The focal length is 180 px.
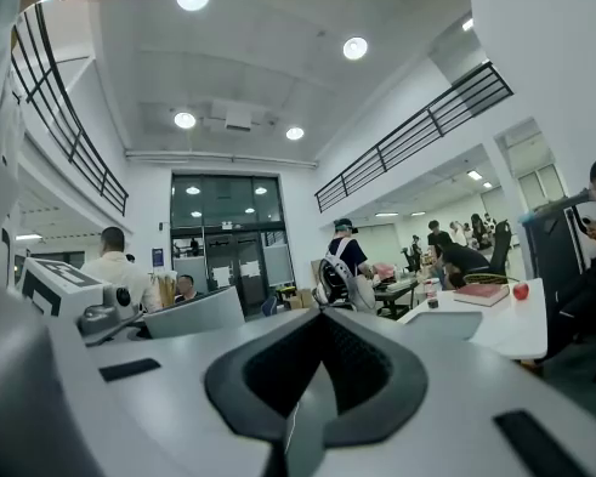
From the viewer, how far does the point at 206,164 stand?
5.360 metres

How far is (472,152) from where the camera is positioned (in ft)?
7.000

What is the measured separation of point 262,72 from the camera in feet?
11.105

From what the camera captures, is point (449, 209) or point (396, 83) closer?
point (396, 83)

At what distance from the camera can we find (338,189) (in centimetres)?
563.5

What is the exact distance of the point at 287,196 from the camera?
20.801 ft

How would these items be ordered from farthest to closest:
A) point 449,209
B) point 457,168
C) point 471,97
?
point 449,209
point 457,168
point 471,97

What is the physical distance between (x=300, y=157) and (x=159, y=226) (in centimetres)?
528.6

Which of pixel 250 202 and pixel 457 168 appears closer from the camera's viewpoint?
pixel 457 168

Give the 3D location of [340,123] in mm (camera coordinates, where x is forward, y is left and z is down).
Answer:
(4989, -1270, -3612)

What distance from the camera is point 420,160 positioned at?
2.969m

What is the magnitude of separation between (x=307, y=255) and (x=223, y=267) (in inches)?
106.59

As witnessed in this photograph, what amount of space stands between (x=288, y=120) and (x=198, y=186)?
139.52 inches

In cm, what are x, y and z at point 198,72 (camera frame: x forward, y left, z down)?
(304.2, 242.9, -372.0)

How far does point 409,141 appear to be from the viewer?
322.1cm

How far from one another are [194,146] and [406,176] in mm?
6063

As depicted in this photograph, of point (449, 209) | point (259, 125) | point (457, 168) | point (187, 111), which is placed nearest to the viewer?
point (457, 168)

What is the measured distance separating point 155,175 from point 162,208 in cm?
109.5

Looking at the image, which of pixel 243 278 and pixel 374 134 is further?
pixel 243 278

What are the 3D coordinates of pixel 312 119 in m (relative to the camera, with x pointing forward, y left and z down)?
(5.153, -0.393, -3.792)

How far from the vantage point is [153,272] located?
13.459ft

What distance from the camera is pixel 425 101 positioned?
268.6cm

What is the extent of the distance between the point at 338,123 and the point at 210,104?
12.473 feet
